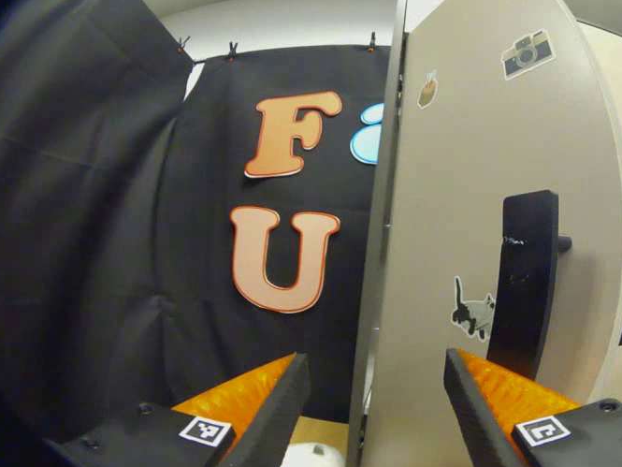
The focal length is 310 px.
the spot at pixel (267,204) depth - 0.924 m
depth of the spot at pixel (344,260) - 0.866 m
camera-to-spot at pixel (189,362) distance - 0.928 m
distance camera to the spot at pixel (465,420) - 0.089 m
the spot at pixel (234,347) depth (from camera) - 0.979 m
